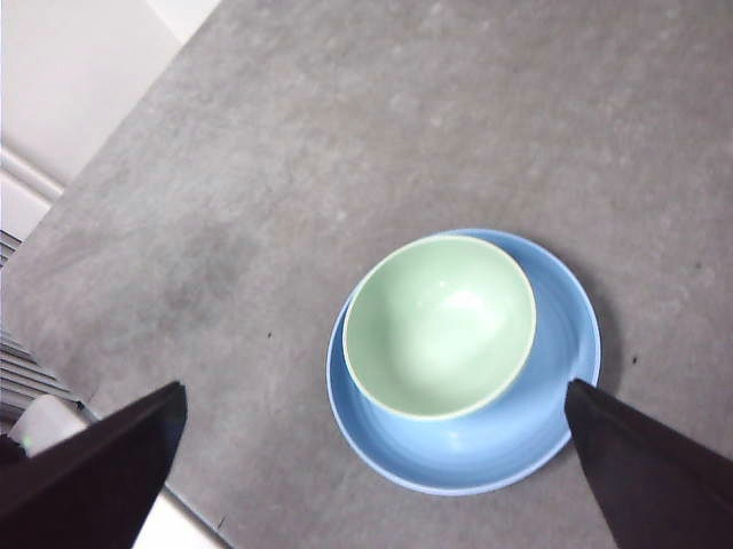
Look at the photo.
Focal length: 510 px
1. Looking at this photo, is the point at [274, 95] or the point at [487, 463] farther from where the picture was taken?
The point at [274, 95]
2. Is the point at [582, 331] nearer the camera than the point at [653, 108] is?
Yes
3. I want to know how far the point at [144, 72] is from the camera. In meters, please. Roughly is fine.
1.42m
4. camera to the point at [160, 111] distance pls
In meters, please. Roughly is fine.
0.74m
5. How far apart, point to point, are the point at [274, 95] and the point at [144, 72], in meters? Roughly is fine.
0.98m
